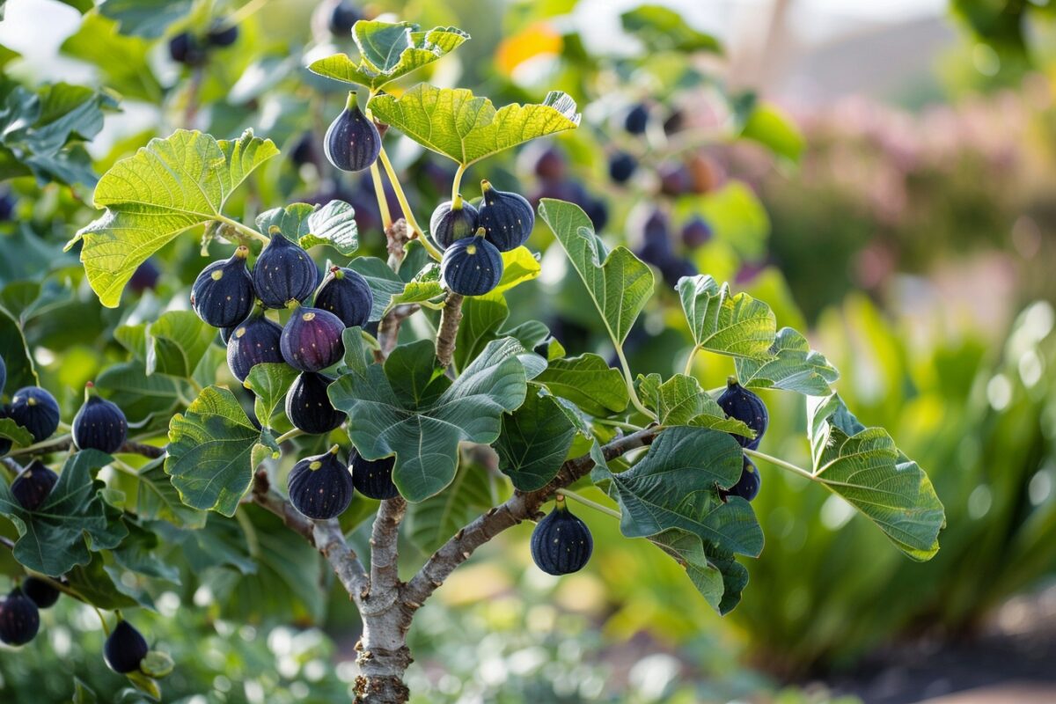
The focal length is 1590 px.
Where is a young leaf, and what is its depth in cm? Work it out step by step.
Position in the image: (471, 120)
Edges: (374, 115), (576, 123)
Span in pixels = sqrt((576 - 374)^2 + (123 - 115)^2) = 202 px
Real span: about 12.3 cm
Depth = focal length * real span / span in pixels = 1590 * 12.3 / 202 = 96.8 cm
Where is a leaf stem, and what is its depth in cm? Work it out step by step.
Position in the image: (781, 464)
Edges: (744, 449), (817, 478)
Span in pixels = sqrt((817 - 744)^2 + (478 - 449)^2) = 79 px
Real span: about 4.9 cm
Depth = focal length * real span / span in pixels = 1590 * 4.9 / 79 = 98.6 cm
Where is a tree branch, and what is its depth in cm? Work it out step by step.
Position in the image: (508, 519)
Edges: (402, 593), (656, 427)
Span in pixels = sqrt((656 - 402)^2 + (593 - 427)^2) = 303 px
Real span: about 20.0 cm
Depth = focal length * real span / span in pixels = 1590 * 20.0 / 303 = 105.0 cm
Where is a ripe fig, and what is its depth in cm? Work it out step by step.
Position in the image: (223, 290)
Edges: (210, 324), (244, 246)
Span in pixels = sqrt((244 - 210)^2 + (324 - 246)^2) = 85 px
Real span: about 5.2 cm
Depth = focal length * real span / span in pixels = 1590 * 5.2 / 85 = 97.3 cm
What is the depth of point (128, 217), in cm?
97.1
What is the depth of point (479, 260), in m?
0.961
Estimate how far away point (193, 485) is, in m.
0.956
